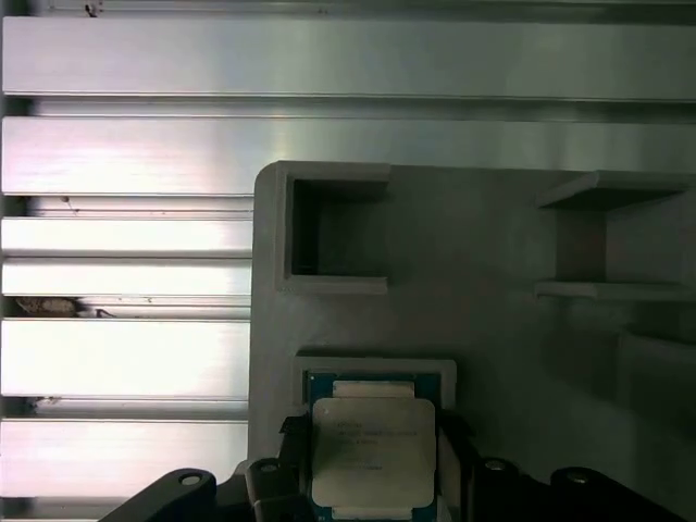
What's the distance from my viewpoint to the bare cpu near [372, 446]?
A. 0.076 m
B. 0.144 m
B
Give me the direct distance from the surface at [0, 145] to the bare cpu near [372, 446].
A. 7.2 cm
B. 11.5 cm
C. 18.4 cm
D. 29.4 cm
C
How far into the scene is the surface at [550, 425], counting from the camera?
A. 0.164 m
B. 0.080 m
A
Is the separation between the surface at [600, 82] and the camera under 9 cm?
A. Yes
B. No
B
